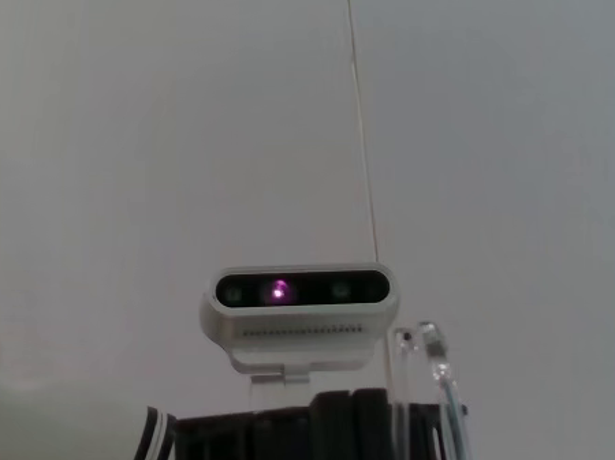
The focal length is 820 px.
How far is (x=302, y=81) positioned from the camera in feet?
2.429

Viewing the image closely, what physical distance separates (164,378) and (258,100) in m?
0.265

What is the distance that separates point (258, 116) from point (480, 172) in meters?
0.204

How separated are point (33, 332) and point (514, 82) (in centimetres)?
48.4

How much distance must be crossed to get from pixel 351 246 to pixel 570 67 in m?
0.248

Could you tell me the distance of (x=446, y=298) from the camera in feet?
2.443

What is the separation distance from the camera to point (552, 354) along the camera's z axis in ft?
2.447

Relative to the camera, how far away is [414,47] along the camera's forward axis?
29.12 inches

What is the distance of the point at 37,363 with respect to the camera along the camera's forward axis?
0.740 m

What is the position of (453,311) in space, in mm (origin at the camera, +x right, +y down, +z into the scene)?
(129, 73, 745)

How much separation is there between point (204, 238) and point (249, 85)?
14.4 centimetres

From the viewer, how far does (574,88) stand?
744mm

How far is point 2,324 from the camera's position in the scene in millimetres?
739

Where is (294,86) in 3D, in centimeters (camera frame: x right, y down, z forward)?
(-1.2, -12.9, 74.0)

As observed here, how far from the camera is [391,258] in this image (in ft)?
2.440

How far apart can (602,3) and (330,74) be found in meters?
0.244

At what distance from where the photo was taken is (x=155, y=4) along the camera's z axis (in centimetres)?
73.7

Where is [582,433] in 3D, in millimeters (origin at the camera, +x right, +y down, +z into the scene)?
(242, 179, 746)
